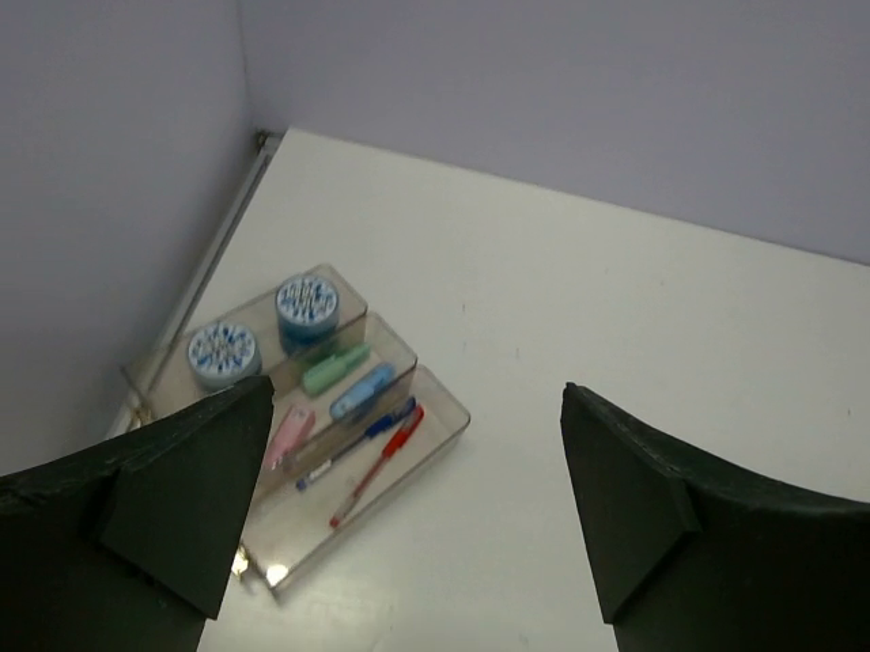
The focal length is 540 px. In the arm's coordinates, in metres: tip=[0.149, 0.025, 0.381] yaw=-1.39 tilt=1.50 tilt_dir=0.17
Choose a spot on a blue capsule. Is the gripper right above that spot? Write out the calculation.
Blue capsule: at (362, 390)
Spot straight below the gripper: (345, 603)
Gap right in the picture ≈ -0.004 m
Gap up in the picture ≈ 0.199 m
Picture right, in the arm's axes = (cos(yaw), sin(yaw)) = (cos(-1.39), sin(-1.39)) = (0.180, -0.984)
Picture up, in the arm's axes = (-sin(yaw), cos(yaw)) = (0.984, 0.180)
Move = gap right × picture right + gap up × picture up = -0.004 × (0.180, -0.984) + 0.199 × (0.984, 0.180) = (0.195, 0.040) m
Goal = tip + move = (0.149, 0.025) + (0.195, 0.040) = (0.344, 0.065) m
Distance to move = √(0.195² + 0.040²) = 0.199 m
Lined up (within 0.02 m)? 0.199 ≥ 0.02, so no
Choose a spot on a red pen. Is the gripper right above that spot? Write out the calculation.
Red pen: at (379, 466)
Spot straight below the gripper: (345, 603)
Gap right in the picture ≈ 0.020 m
Gap up in the picture ≈ 0.121 m
Picture right, in the arm's axes = (cos(yaw), sin(yaw)) = (cos(-1.39), sin(-1.39)) = (0.180, -0.984)
Picture up, in the arm's axes = (-sin(yaw), cos(yaw)) = (0.984, 0.180)
Move = gap right × picture right + gap up × picture up = 0.020 × (0.180, -0.984) + 0.121 × (0.984, 0.180) = (0.123, 0.002) m
Goal = tip + move = (0.149, 0.025) + (0.123, 0.002) = (0.272, 0.027) m
Distance to move = √(0.123² + 0.002²) = 0.123 m
Lined up (within 0.02 m)? 0.123 ≥ 0.02, so no
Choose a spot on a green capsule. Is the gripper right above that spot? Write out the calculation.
Green capsule: at (337, 370)
Spot straight below the gripper: (345, 603)
Gap right in the picture ≈ -0.032 m
Gap up in the picture ≈ 0.220 m
Picture right, in the arm's axes = (cos(yaw), sin(yaw)) = (cos(-1.39), sin(-1.39)) = (0.180, -0.984)
Picture up, in the arm's axes = (-sin(yaw), cos(yaw)) = (0.984, 0.180)
Move = gap right × picture right + gap up × picture up = -0.032 × (0.180, -0.984) + 0.220 × (0.984, 0.180) = (0.211, 0.071) m
Goal = tip + move = (0.149, 0.025) + (0.211, 0.071) = (0.360, 0.096) m
Distance to move = √(0.211² + 0.071²) = 0.223 m
Lined up (within 0.02 m)? 0.223 ≥ 0.02, so no
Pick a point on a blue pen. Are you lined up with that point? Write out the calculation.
Blue pen: at (356, 443)
Spot straight below the gripper: (345, 603)
Gap right in the picture ≈ -0.004 m
Gap up in the picture ≈ 0.144 m
Picture right, in the arm's axes = (cos(yaw), sin(yaw)) = (cos(-1.39), sin(-1.39)) = (0.180, -0.984)
Picture up, in the arm's axes = (-sin(yaw), cos(yaw)) = (0.984, 0.180)
Move = gap right × picture right + gap up × picture up = -0.004 × (0.180, -0.984) + 0.144 × (0.984, 0.180) = (0.141, 0.030) m
Goal = tip + move = (0.149, 0.025) + (0.141, 0.030) = (0.290, 0.055) m
Distance to move = √(0.141² + 0.030²) = 0.144 m
Lined up (within 0.02 m)? 0.144 ≥ 0.02, so no
